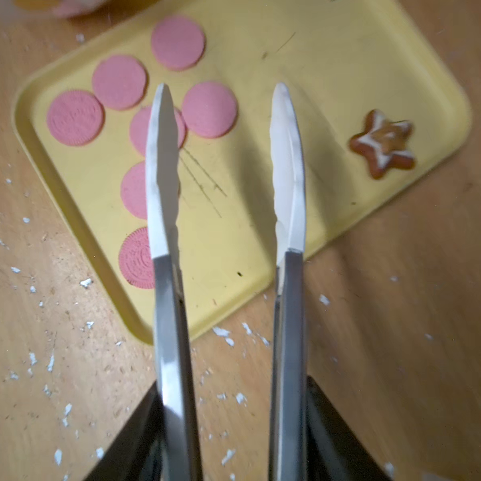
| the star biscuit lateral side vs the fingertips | right |
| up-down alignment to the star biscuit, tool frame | up 2.3 inches |
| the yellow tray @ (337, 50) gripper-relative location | right 3.5 inches / up 4.6 inches / forward 8.0 inches |
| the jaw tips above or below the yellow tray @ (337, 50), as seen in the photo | below |
